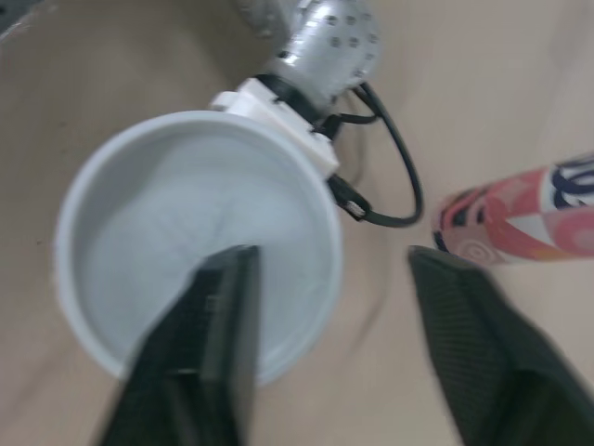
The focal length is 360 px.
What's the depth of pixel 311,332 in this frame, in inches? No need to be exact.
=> 4 in
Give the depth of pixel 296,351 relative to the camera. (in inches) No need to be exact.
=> 4 in
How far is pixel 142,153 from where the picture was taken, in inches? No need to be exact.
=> 3 in
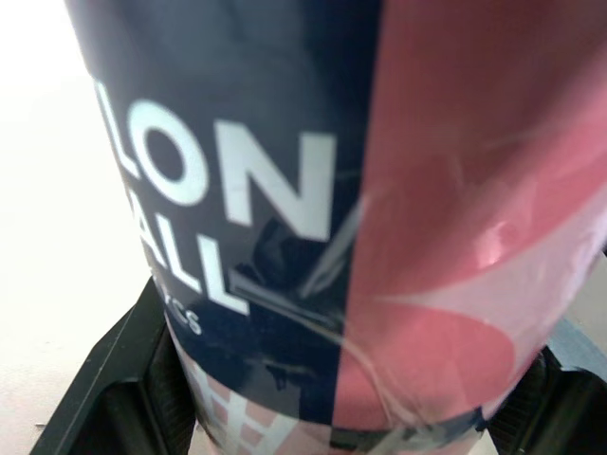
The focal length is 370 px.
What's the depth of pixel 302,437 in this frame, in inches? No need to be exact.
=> 2 in
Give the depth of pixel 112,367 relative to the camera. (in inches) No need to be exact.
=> 2 in
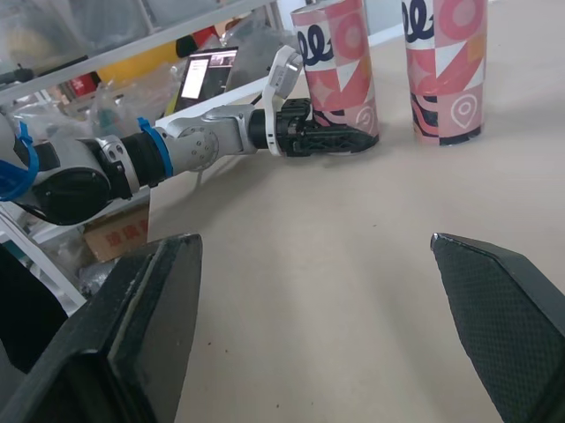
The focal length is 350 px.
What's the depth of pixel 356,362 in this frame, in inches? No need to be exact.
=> 7 in
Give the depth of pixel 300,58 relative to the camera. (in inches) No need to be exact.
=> 14 in
